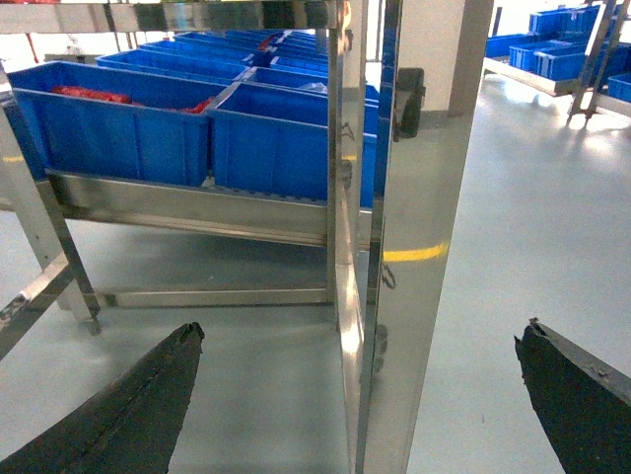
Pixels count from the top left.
pixel (159, 415) z-depth - 8 cm
pixel (137, 387) z-depth - 8 cm
point-to-point distance pixel (286, 138)–pixel (137, 387) - 82 cm
pixel (286, 138) depth from viewpoint - 85 cm
sensor-to-pixel (318, 199) distance - 93 cm
camera-to-pixel (184, 142) distance - 84 cm
pixel (311, 239) depth value - 91 cm
